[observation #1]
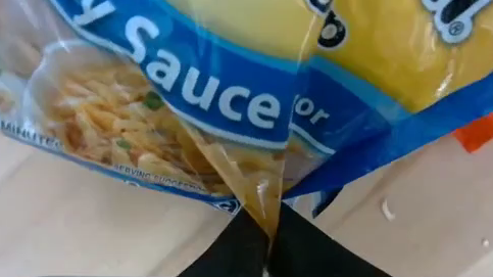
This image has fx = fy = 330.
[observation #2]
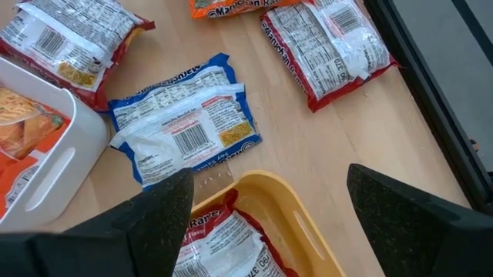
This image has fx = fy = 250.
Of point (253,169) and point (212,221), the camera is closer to point (212,221).
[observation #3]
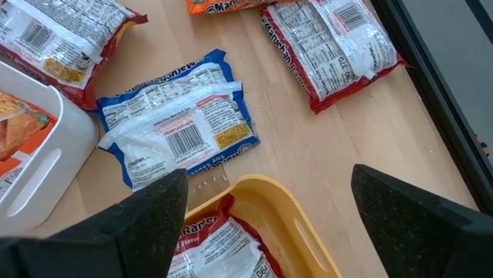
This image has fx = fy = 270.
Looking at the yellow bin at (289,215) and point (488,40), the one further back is point (488,40).
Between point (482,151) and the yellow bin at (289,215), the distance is 22.9 centimetres.
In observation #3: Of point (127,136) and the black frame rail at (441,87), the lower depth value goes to point (127,136).
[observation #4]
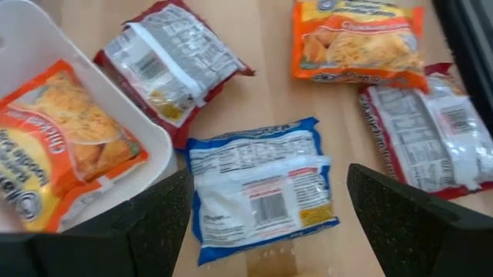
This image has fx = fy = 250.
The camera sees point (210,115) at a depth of 27.7 centimetres.
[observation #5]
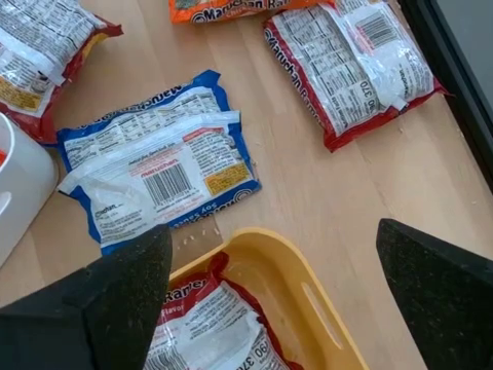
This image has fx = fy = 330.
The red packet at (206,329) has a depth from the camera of 21.6 centimetres.
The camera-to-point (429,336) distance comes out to 8.1 centimetres.
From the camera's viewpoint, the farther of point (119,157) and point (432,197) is point (432,197).
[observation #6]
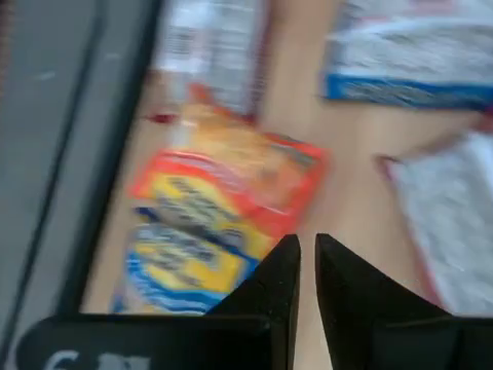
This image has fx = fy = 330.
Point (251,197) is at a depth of 26.9 centimetres.
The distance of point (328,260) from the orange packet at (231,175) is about 19.4 centimetres.
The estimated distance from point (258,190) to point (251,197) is 0.8 centimetres.
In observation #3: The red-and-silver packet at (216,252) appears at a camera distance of 21.7 centimetres.
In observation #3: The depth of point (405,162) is 29.4 centimetres.
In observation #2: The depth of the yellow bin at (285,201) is 22.5 centimetres.
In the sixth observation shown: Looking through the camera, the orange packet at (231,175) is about 27.2 centimetres away.
